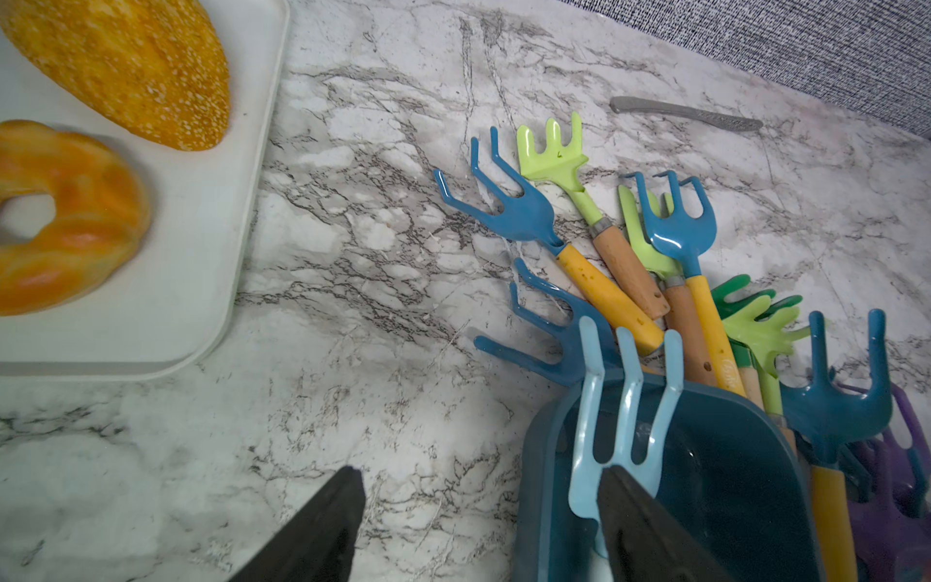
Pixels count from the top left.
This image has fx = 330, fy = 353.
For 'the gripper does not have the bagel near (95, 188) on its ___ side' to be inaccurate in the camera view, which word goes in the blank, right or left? left
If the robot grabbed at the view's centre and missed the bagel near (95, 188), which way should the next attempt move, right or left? left
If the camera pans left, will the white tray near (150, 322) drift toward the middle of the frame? yes
